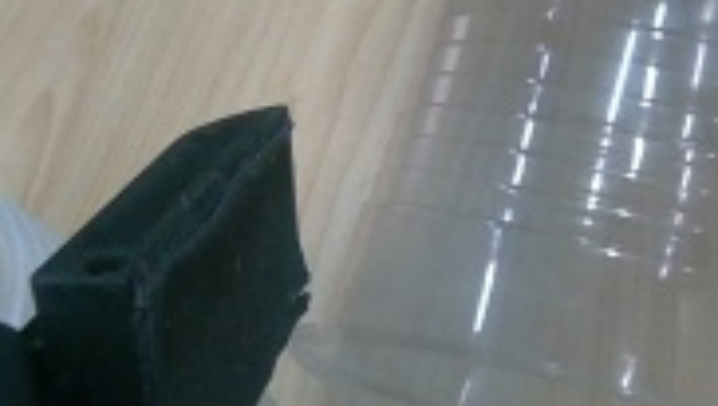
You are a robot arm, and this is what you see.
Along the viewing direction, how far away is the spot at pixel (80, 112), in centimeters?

30.1 cm

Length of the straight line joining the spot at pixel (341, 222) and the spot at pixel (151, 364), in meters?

0.168 m

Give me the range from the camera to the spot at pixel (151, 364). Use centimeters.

7.2 cm

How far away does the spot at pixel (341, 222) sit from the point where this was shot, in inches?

9.4 in

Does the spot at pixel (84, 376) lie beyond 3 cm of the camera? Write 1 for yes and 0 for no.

1

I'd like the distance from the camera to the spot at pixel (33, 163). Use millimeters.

296 mm

